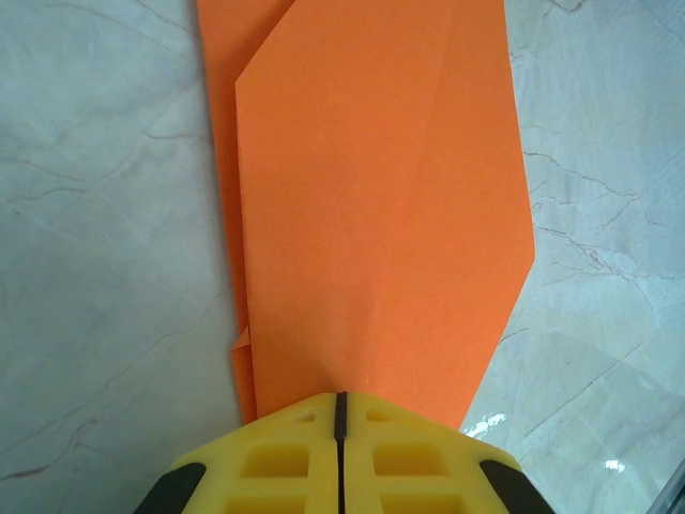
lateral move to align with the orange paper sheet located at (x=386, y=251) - 1 cm right
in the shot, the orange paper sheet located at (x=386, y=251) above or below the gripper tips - above
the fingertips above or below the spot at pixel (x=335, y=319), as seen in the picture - below
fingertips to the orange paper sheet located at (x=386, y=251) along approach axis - 2 cm
